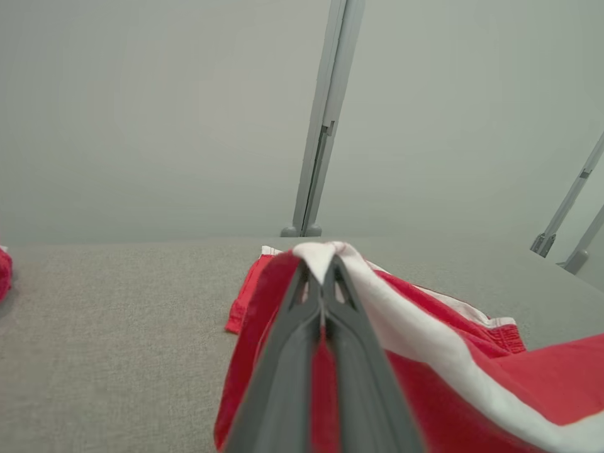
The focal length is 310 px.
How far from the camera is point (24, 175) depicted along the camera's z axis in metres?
0.558

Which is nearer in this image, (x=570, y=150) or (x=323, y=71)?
(x=323, y=71)

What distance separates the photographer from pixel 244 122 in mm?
638

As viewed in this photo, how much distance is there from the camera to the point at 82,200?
607 mm

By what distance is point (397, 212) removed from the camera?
2.897 feet

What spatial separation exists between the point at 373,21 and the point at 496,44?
1.129ft

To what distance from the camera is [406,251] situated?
501mm

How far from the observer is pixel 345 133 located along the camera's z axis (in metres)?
0.728

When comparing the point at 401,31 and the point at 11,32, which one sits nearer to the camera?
the point at 11,32

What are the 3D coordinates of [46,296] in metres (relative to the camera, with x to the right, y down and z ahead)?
(-0.232, 0.064, 0.288)

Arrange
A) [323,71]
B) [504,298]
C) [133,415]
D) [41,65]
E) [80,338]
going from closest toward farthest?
[133,415]
[80,338]
[504,298]
[41,65]
[323,71]

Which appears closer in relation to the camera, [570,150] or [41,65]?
[41,65]

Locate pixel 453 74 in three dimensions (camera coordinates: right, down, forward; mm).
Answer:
(372, -373, 729)

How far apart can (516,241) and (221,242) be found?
1163 mm

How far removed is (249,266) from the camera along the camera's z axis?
377 millimetres

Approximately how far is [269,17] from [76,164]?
1.427ft

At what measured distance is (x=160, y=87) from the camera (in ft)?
1.854

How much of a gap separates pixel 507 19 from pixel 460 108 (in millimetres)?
223

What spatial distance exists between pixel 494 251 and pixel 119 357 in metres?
0.637

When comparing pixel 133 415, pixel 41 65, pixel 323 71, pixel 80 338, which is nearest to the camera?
pixel 133 415

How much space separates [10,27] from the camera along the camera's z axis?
0.466 meters

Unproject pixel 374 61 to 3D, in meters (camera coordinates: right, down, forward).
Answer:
(0.158, -0.359, 0.667)

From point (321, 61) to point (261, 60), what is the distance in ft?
0.406
